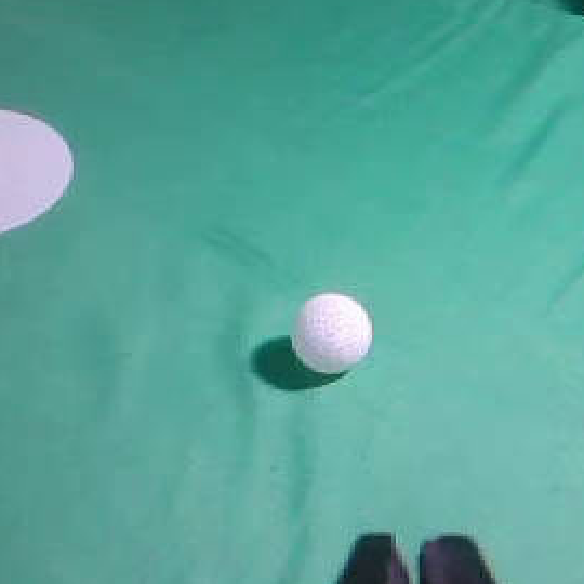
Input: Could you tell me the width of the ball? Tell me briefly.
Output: That'd be about 39 millimeters.
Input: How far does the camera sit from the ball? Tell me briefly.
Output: 523 millimeters or so.
